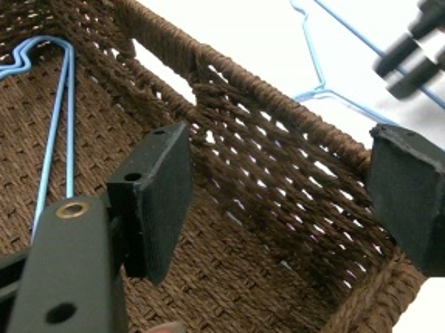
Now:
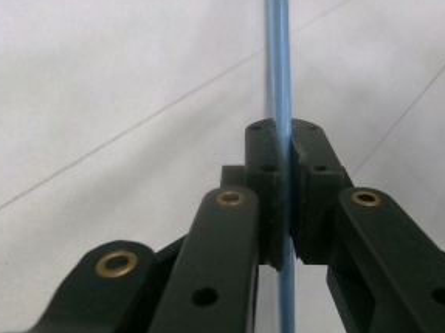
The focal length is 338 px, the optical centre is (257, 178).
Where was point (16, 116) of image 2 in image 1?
[311, 102]
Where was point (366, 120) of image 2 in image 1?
out of view
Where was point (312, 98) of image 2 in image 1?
[437, 85]
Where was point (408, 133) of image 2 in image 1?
out of view
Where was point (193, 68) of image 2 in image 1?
[372, 79]
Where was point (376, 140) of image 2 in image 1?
out of view
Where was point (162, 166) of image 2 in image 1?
[372, 116]
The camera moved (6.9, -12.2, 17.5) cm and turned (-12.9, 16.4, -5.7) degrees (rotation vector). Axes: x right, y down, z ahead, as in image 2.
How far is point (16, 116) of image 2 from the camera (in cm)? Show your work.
Match in image 1: (311, 102)
Lens distortion: small
Without the rotation = (311, 102) rotated by (12.9, -16.4, 5.7) degrees = (226, 18)
Disparity in x = 226 − 16 = 210 px
Pixels from centre = 226 − 257 = -31 px
Depth = (focal length × move right − pixels from centre × move ahead) ÷ disparity = (338 × 6.9 − (-31) × 17.5) ÷ 210 = (2332.2 − (-542.5)) ÷ 210 = 2874.7 ÷ 210 = 13.7 cm
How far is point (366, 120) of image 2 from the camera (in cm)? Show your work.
Match in image 1: out of view, so can't triangulate
Estimated depth ≈ 21.2 cm
